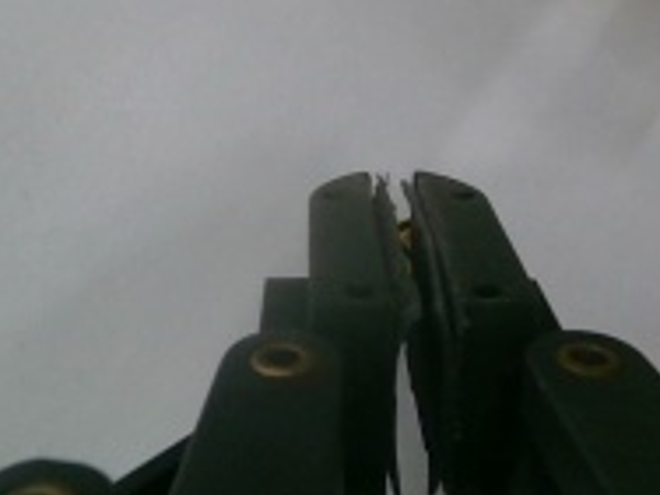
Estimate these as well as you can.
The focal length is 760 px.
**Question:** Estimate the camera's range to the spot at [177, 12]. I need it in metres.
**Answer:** Roughly 0.131m

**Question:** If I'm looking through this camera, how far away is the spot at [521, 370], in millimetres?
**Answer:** Roughly 75mm

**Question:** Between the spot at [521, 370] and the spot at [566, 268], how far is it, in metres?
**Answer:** Roughly 0.059m

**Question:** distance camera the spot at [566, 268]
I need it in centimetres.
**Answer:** Roughly 12.9cm

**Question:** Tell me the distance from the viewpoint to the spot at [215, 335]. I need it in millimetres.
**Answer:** Roughly 125mm

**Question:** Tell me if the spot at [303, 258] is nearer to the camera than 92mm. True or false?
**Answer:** False

